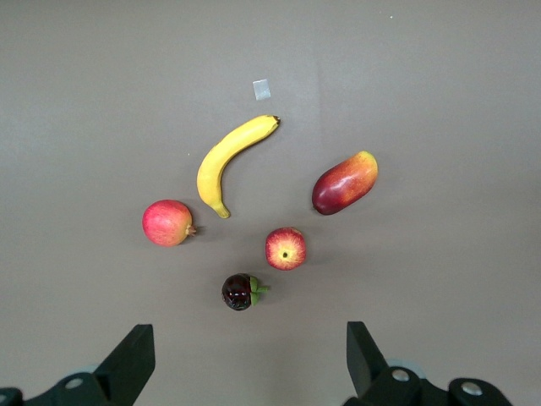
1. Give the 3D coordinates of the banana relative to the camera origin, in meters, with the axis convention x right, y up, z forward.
[-0.021, 0.125, 0.517]
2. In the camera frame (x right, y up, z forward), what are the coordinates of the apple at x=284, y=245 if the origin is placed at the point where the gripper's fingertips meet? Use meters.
[0.028, 0.001, 0.354]
